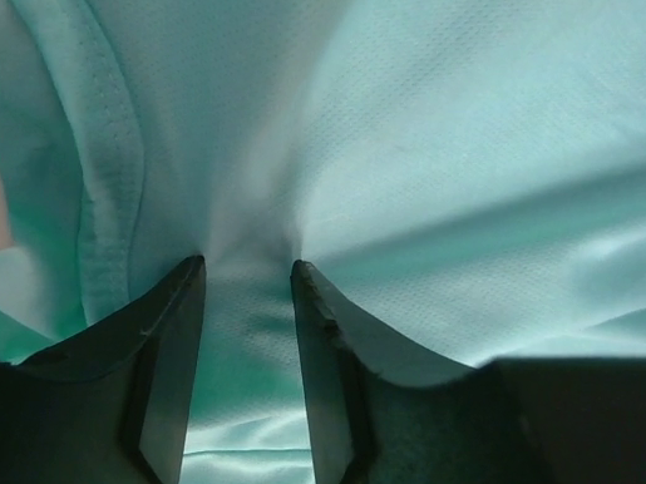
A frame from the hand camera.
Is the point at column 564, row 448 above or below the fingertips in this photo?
below
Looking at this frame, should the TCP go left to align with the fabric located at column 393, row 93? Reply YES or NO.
NO
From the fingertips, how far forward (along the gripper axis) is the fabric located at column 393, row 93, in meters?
approx. 0.018 m
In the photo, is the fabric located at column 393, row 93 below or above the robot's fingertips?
above
